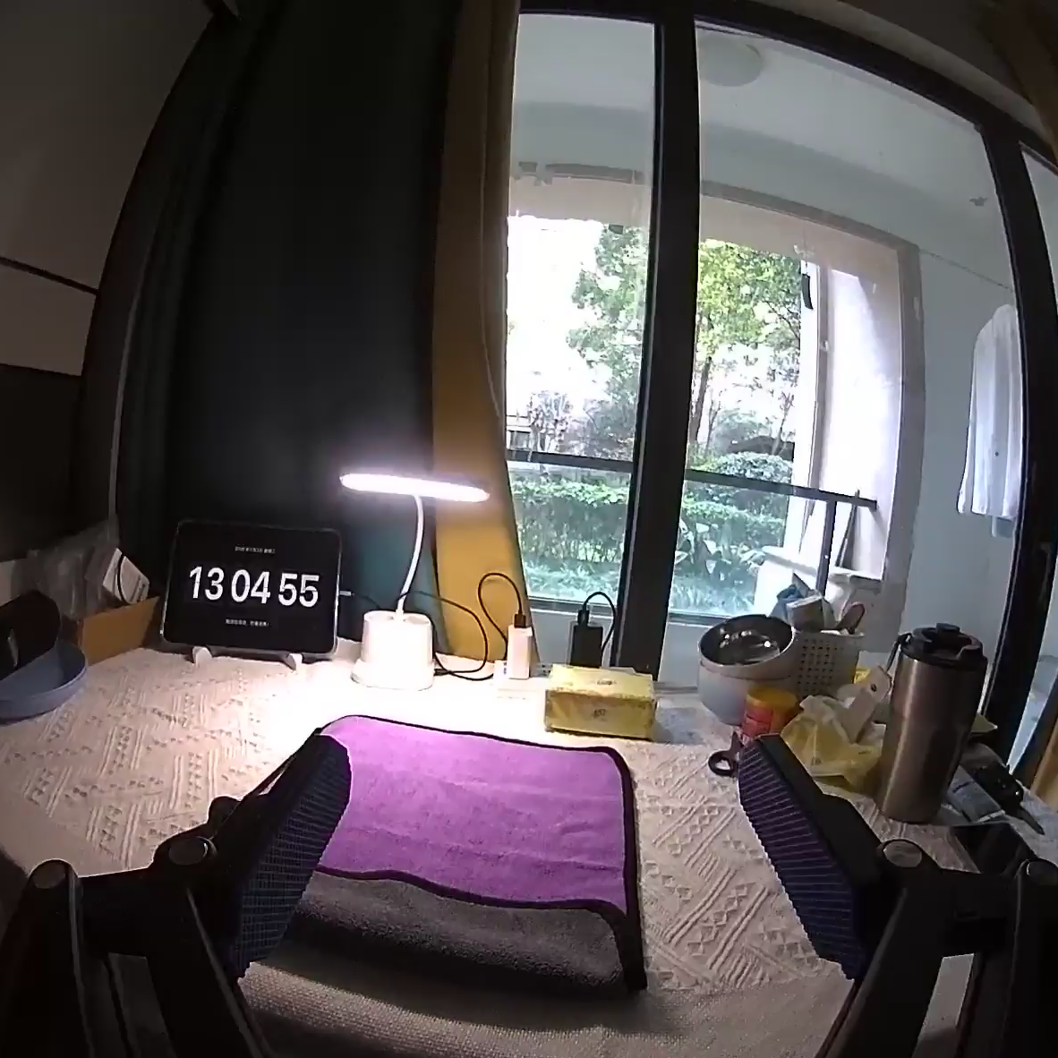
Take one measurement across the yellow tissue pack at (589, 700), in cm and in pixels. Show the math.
Physical span ≈ 12.0 cm
Endpoints: (545, 696), (655, 707)
Span in pixels = √((655 - 545)² + (707 - 696)²) = 111 px
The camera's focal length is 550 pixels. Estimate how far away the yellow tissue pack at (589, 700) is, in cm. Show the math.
Distance from the camera = focal length · physical span / span in pixels = 550 · 12.0 / 111 = 59.5 cm
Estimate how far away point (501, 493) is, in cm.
68.1
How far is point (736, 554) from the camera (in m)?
2.653
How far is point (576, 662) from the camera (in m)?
0.688
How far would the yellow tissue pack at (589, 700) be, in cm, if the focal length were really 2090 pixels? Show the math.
Distance from the camera = focal length · physical span / span in pixels = 2090 · 12.0 / 111 = 225.9 cm
